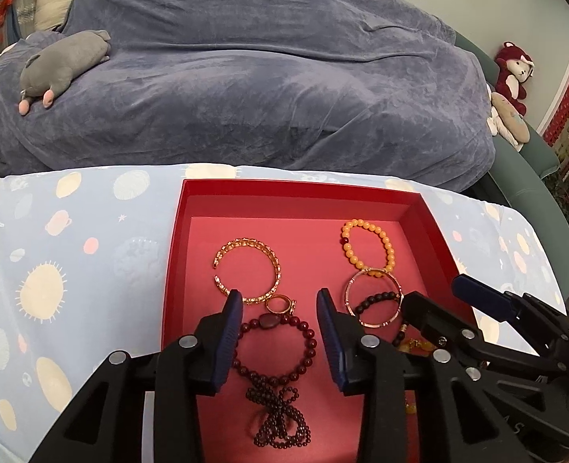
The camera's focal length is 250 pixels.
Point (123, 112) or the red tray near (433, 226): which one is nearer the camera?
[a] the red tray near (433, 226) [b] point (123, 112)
[a] the red tray near (433, 226)
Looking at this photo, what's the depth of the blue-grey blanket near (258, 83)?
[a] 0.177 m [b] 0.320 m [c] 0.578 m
[c] 0.578 m
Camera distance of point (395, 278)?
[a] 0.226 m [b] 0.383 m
[a] 0.226 m
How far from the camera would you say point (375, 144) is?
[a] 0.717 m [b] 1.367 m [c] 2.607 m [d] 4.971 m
[a] 0.717 m
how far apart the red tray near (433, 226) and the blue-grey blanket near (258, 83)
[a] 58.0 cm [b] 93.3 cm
[a] 58.0 cm
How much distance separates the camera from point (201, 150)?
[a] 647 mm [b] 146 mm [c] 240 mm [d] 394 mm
[a] 647 mm
